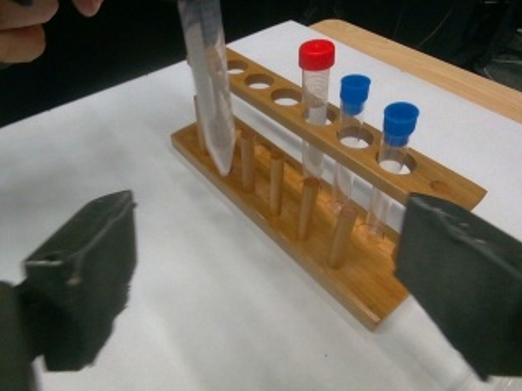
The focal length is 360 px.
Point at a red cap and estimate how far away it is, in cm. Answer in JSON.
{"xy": [317, 50], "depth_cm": 20.5}
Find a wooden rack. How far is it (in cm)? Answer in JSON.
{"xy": [345, 257], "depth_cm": 24.6}
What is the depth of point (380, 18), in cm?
138.4
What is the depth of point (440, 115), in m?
0.371
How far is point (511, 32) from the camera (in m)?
1.453
